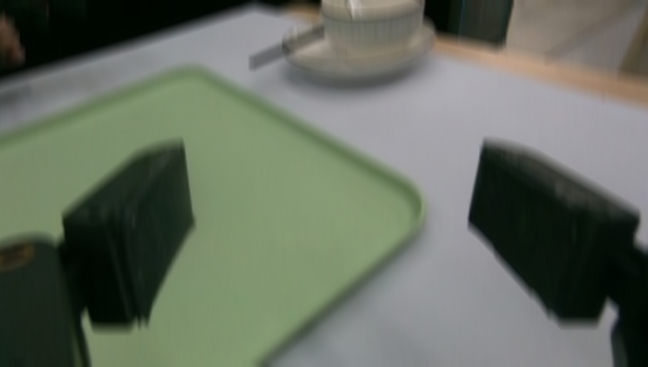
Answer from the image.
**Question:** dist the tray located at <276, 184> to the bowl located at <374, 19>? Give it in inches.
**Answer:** 7.9 inches

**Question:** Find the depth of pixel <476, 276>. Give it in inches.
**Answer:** 8.1 inches

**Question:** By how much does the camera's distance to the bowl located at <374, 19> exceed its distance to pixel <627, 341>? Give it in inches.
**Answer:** 11.5 inches

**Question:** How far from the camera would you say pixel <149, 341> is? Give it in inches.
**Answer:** 7.5 inches

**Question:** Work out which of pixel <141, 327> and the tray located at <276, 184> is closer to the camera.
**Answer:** pixel <141, 327>

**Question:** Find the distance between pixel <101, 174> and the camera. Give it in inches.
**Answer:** 12.2 inches

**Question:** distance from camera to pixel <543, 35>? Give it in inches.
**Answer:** 89.2 inches

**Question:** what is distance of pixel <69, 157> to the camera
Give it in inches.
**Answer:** 13.2 inches

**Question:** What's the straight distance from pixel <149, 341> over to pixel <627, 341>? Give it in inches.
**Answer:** 7.9 inches

